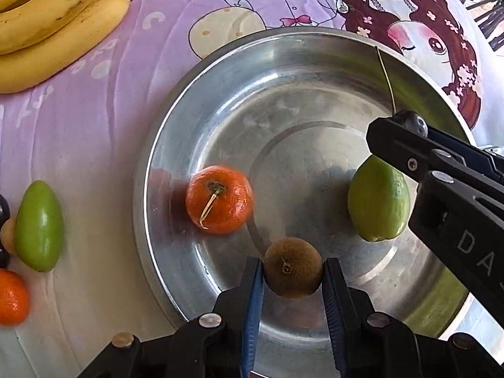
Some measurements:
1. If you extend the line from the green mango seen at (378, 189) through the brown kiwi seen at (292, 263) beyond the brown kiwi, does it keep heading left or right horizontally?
left
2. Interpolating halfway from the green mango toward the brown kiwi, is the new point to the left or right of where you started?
left
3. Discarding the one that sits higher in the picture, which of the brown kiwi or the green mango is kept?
the brown kiwi
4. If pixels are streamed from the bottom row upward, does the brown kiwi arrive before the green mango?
yes
